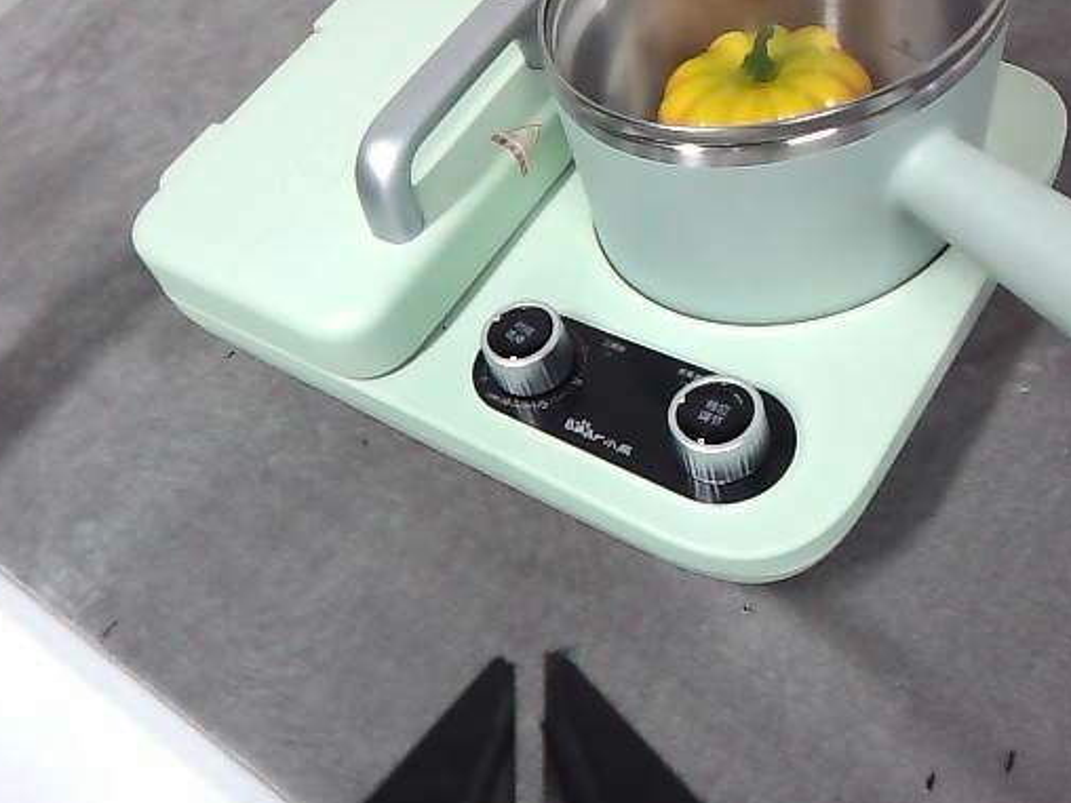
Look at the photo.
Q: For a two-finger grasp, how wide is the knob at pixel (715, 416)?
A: 3.0 cm
